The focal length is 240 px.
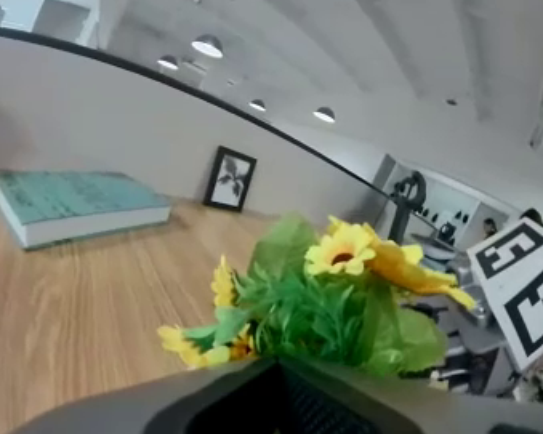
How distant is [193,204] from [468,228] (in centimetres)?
623.2

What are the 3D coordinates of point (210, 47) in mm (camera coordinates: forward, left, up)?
(3221, 911, 2579)

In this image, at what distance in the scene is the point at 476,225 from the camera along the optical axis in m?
4.496

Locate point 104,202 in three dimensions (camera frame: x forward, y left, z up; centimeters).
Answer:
(30.4, 23.6, 2.4)

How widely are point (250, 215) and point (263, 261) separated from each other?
1.786 ft

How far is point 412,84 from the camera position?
13.324ft

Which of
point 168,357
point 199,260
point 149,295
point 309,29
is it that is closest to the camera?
point 168,357

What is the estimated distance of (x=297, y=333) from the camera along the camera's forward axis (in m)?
0.116

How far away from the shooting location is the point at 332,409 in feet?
0.215

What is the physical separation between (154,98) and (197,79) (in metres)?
6.360

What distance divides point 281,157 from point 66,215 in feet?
1.895

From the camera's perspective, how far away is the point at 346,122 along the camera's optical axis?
5776 mm

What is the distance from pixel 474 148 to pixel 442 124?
2.692 feet

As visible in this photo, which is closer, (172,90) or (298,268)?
(298,268)

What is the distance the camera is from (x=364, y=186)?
1085 mm

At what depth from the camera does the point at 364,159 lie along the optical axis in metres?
5.711

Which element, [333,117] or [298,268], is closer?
[298,268]

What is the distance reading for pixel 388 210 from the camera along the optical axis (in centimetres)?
131.3

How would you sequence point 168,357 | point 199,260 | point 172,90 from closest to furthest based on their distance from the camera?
1. point 168,357
2. point 199,260
3. point 172,90

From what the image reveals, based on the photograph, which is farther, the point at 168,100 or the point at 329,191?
the point at 329,191

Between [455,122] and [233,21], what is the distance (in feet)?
15.860

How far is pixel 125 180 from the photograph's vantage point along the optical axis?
42.6 cm

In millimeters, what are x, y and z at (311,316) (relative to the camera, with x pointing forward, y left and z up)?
(118, -21, -52)
